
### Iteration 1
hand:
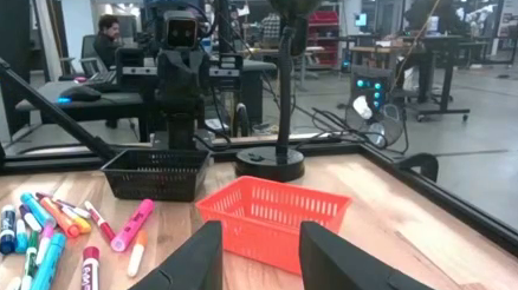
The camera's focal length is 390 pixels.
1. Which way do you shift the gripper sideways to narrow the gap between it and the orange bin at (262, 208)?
right
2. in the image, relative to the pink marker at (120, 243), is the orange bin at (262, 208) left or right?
right
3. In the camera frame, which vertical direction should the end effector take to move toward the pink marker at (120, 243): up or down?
down
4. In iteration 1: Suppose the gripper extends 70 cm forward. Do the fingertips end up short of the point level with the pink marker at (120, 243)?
No.

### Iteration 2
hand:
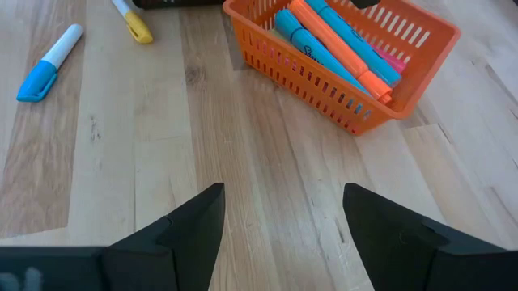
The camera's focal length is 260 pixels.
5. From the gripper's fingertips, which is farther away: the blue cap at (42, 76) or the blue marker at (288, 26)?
blue cap
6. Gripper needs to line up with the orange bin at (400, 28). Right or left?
right
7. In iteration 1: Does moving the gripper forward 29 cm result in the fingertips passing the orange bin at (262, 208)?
No.
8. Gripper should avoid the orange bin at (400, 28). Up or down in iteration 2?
down
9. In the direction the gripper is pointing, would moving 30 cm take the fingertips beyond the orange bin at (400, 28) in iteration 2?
Yes.
